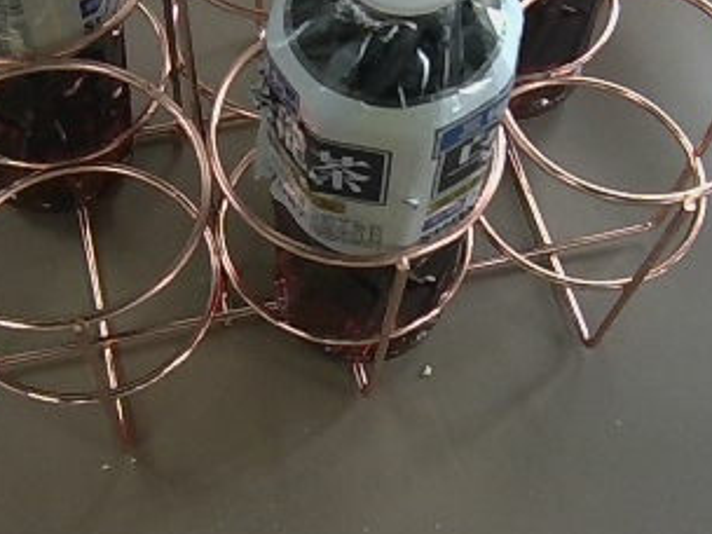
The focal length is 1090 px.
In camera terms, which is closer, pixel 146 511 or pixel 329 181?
pixel 329 181

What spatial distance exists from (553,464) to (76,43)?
221 millimetres

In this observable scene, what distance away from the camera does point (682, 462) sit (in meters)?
0.40

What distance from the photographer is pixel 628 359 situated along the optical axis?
419 mm

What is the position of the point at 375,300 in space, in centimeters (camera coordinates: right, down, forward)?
(0.6, 1.1, 34.9)

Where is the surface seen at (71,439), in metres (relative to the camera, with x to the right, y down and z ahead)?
(-0.101, 0.061, 0.389)

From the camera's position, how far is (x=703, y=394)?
0.41 meters

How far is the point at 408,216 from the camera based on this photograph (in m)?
0.28

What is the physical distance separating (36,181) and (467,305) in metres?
0.17

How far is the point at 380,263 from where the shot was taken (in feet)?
0.98

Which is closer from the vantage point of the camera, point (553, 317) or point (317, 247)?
point (317, 247)

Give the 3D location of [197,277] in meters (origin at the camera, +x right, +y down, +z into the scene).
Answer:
(-0.061, 0.004, 0.421)

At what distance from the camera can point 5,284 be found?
16.26 inches

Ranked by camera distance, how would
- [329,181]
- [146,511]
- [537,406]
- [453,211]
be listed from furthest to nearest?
[537,406], [146,511], [453,211], [329,181]

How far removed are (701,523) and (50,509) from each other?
0.758 ft

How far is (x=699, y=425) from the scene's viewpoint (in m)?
0.41

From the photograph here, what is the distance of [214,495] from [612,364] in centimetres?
15.8

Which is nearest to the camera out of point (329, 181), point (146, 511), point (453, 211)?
point (329, 181)

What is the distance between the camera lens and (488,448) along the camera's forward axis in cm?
39.9

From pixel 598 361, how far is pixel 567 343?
0.01 m

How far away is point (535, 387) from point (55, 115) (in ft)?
0.65

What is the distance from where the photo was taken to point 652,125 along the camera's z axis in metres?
0.47
